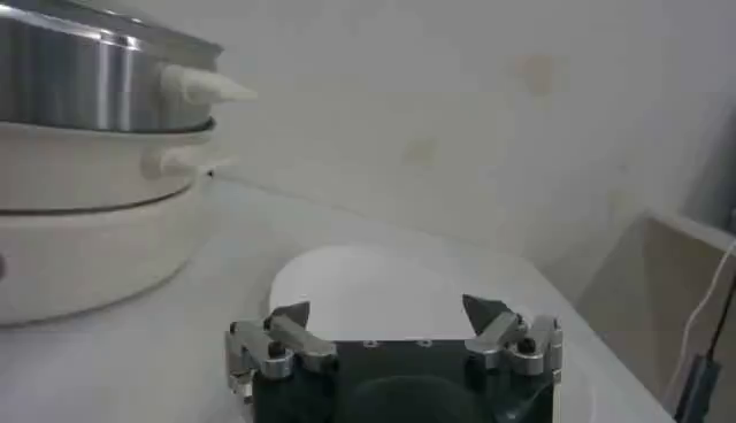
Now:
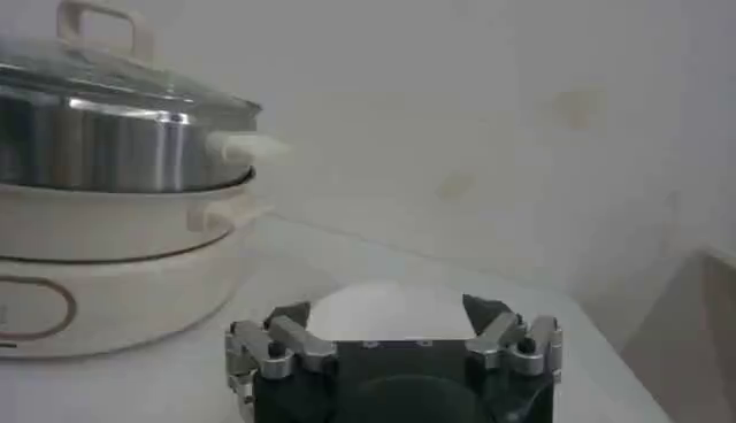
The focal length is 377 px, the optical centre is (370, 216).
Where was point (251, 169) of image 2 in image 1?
[211, 119]
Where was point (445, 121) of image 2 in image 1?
[412, 82]
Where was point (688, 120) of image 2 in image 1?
[639, 89]
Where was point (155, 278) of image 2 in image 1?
[103, 234]
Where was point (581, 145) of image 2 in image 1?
[543, 111]
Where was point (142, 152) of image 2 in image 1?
[81, 79]
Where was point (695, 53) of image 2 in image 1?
[648, 24]
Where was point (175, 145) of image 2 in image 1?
[122, 75]
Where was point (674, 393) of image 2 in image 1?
[614, 345]
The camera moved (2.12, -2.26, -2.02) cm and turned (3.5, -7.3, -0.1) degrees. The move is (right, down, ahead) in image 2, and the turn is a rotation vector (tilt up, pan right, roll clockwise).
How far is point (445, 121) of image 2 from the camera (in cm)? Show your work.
Same point in image 1: (412, 82)
Lens distortion: small
With the camera's turn undone = (412, 82) rotated by (-3.5, 7.3, 0.1) degrees = (460, 105)
Disparity in y = 105 − 121 = -16 px
Pixels from centre = 105 − 216 = -111 px
Depth = (focal length × move down − pixels from centre × move ahead) ÷ disparity = (377 × (-2.26) − (-111) × (-2.02)) ÷ (-16) = (-852.02 − 224.22) ÷ (-16) = -1076.24 ÷ (-16) = 67.3 cm
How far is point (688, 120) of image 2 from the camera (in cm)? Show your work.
Same point in image 1: (639, 89)
Lens distortion: small
With the camera's turn undone = (639, 89) rotated by (-3.5, 7.3, 0.1) degrees = (713, 103)
Disparity in x = 713 − 688 = 25 px
Pixels from centre = 713 − 370 = 343 px
Depth = (focal length × move right − pixels from centre × move ahead) ÷ disparity = (377 × 2.12 − 343 × (-2.02)) ÷ 25 = (799.24 − (-692.86)) ÷ 25 = 1492.1 ÷ 25 = 59.7 cm
